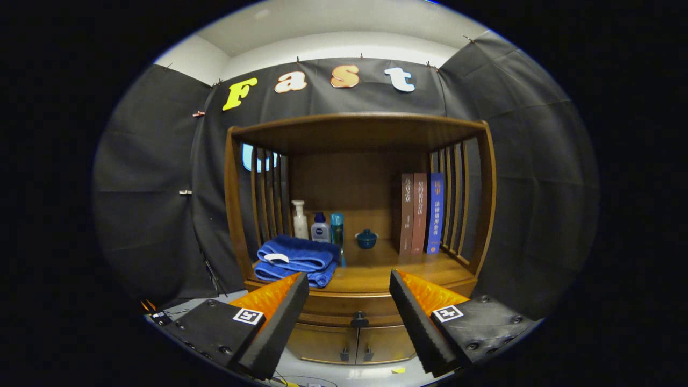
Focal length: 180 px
How far away does the small blue lidded pot at (x=366, y=238) sit from the point where this was shot in mm? No need to be exact. 552 mm.
Estimate depth: the spot at (x=438, y=225). (in mm) No need to be exact. 480 mm.
Which one is less deep in the scene, the closed wooden drawer at (x=351, y=306) or the brown wooden bench at (x=375, y=271)? The closed wooden drawer.
From this vantage point, how far off is the spot at (x=320, y=291) in mm? No need to be exact. 312 mm.
Which has the larger depth value, the spot at (x=307, y=203) or the spot at (x=244, y=314)? The spot at (x=307, y=203).
How far is the spot at (x=237, y=293) from me, looking through this camera in mm? No need to be exact. 1112 mm.
Taking depth into account, what's the distance between the closed wooden drawer at (x=351, y=306) and the small blue lidded pot at (x=366, y=238) in mm? No need to be exact. 280 mm.
